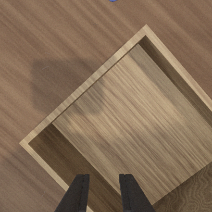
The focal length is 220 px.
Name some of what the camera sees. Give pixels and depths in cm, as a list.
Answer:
- tray (147, 139): 14.1 cm

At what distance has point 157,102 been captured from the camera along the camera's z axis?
13.6 centimetres

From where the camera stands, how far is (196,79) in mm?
135

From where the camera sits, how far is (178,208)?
5.06 inches

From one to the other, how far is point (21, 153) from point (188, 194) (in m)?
0.112

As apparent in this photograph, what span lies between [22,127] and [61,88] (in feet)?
0.129

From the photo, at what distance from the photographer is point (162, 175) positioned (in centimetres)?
14.5

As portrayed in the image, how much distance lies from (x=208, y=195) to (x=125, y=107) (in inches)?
2.64

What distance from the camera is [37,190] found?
0.156 meters

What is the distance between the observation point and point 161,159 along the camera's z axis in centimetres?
14.3

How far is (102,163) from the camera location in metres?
0.146

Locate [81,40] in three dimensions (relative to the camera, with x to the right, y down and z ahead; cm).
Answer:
(-1.5, -4.0, 13.5)

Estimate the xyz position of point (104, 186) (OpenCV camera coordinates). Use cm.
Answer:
(-0.1, 5.1, 14.0)

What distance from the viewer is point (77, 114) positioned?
0.141 metres

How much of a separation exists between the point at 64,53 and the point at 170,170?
10.1cm
